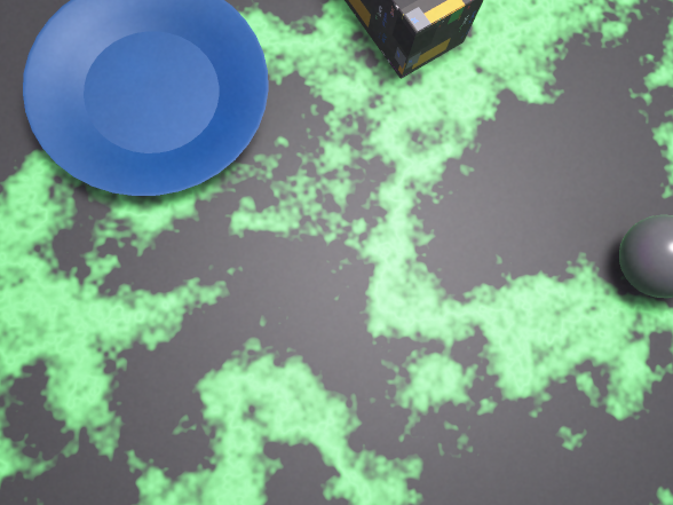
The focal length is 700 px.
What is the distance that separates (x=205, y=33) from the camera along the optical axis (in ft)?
1.94

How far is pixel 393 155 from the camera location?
23.24 inches

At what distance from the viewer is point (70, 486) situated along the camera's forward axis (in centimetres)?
51.9

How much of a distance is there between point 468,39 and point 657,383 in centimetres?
33.4

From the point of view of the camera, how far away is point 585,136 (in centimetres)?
60.6

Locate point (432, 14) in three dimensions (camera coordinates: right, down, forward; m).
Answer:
(0.074, -0.184, 0.533)

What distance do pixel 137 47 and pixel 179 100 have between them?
0.06 meters

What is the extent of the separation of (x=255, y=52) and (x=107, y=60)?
0.12m

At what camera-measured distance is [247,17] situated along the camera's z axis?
60.8cm

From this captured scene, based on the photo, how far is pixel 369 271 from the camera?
22.34 inches

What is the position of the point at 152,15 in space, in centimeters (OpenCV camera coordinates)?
(-15.5, -20.0, 59.3)

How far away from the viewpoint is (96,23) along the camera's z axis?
58.5cm

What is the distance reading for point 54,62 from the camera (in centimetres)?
57.2

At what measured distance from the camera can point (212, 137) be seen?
57.4 cm

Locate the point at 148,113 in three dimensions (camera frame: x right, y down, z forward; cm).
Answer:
(-15.5, -11.4, 57.9)
